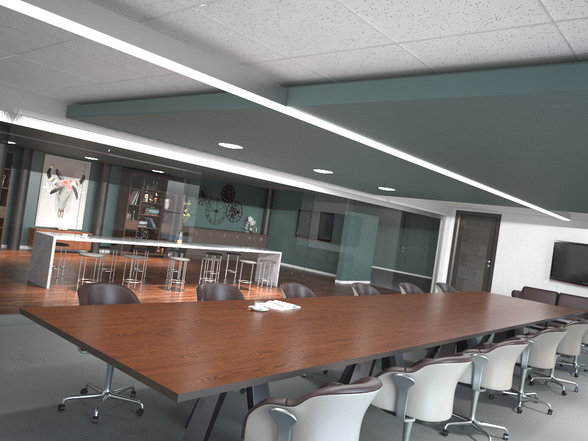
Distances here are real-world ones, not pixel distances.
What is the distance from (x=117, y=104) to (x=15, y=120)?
112 centimetres

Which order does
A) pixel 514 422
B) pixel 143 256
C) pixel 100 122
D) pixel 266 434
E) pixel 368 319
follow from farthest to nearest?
pixel 143 256
pixel 100 122
pixel 514 422
pixel 368 319
pixel 266 434

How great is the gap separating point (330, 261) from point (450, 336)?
16.7 feet

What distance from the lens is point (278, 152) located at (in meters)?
5.24

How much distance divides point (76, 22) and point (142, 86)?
5.84 ft

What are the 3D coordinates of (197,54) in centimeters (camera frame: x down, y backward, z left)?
(-83, -253, 48)

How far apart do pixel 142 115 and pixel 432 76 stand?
2535 millimetres

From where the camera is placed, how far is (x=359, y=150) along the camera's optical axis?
4.36 meters

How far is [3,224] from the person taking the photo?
15.5 ft

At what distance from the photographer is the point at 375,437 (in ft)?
11.2

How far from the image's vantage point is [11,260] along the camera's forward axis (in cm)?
481

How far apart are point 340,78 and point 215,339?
1.58 m

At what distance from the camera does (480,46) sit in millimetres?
2134

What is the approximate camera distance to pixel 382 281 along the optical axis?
32.9ft

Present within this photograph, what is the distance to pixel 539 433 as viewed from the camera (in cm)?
393

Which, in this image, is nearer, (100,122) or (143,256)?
(100,122)

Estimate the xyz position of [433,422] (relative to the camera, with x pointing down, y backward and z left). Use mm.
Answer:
(1103, -2782, -764)

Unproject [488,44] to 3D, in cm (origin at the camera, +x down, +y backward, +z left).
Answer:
(-72, -210, -80)

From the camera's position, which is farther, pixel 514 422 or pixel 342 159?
pixel 342 159

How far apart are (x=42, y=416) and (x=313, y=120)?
8.00 feet

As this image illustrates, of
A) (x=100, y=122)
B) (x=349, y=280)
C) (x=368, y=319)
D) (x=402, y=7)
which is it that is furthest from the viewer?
(x=349, y=280)

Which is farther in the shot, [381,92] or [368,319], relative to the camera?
[368,319]

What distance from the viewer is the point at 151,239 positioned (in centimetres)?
595
